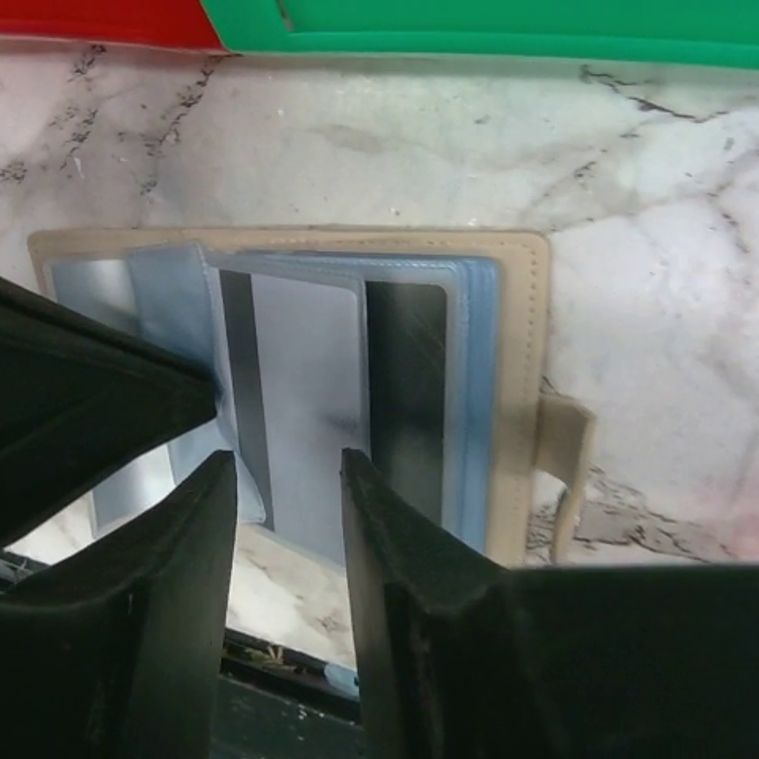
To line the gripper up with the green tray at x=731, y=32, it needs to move 69 mm right.
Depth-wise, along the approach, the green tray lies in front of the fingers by 18 mm.
